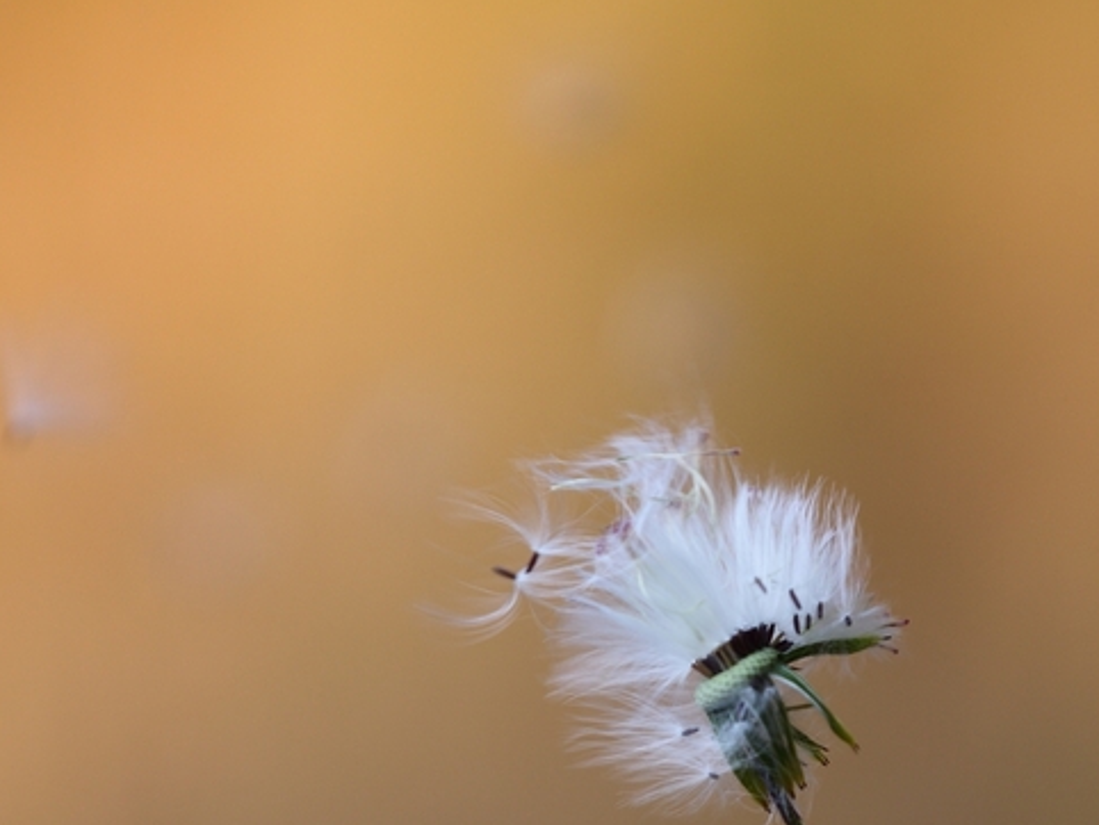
- Could you estimate how far the dandelion seed located at (51, 384) is from the camera (cm)? Digits only.
= 9.8
- I want to know how far the white fluffy seed head located at (682, 598) is from the camera. [cm] Digits only.
= 6.2
- From the camera's point of view, which is nearer: point (785, 611) or point (1091, 224)?
= point (785, 611)
- How much distance lies between the dandelion seed located at (51, 384) and point (1091, 224), point to point (cm)? Digits only.
= 7.7
- How far into the scene is point (315, 181), counting from the camera (cm)? Digits only.
= 9.8
- what is distance of point (80, 447) to the camera
[cm] Digits only.
= 9.7
